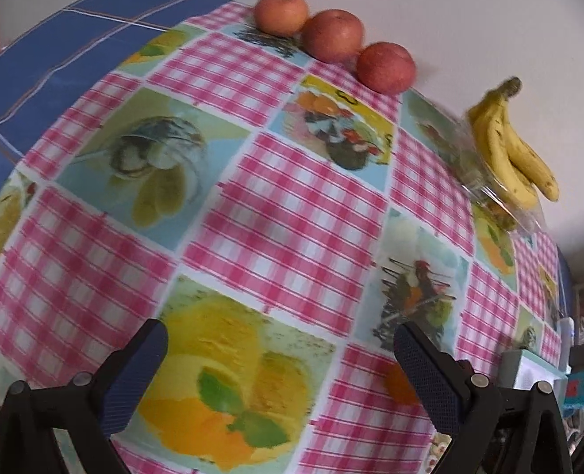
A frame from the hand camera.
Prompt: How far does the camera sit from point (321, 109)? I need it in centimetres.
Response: 23.6 centimetres

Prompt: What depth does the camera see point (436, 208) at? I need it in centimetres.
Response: 24.2 centimetres

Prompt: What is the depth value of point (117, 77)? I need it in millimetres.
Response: 182 millimetres

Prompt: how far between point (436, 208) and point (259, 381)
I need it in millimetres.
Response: 221 millimetres

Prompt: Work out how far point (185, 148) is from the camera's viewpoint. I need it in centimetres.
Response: 18.0 centimetres

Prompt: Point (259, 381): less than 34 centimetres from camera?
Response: yep

